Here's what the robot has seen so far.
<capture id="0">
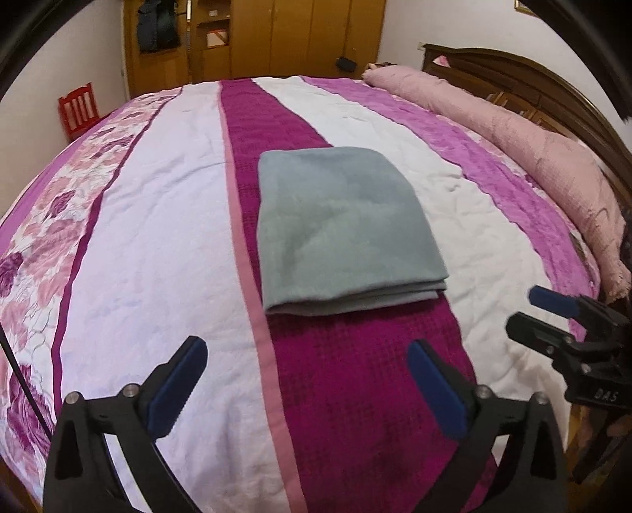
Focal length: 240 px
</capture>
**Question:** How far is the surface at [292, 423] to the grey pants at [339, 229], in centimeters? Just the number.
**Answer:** 16.1

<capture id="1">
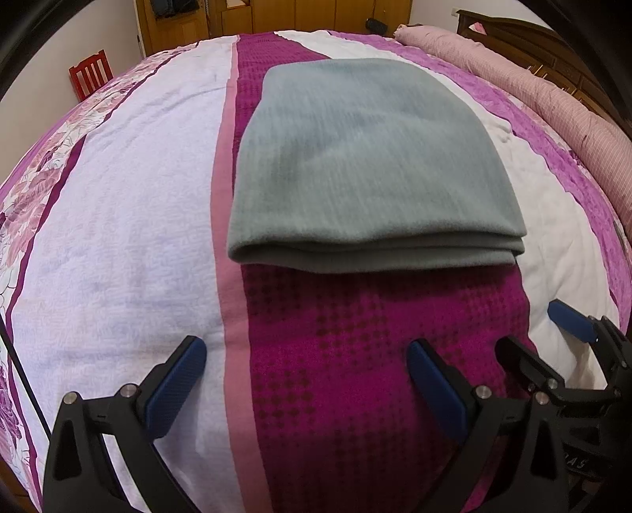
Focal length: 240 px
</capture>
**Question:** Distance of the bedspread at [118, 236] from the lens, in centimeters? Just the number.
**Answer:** 11.4

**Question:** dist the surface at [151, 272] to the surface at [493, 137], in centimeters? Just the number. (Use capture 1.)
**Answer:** 34.6

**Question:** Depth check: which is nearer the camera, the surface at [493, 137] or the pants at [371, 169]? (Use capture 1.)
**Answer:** pants at [371, 169]

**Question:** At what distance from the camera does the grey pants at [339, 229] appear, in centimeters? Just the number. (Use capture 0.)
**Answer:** 21.1

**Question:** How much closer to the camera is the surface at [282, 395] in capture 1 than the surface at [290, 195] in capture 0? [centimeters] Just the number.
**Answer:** 13.8

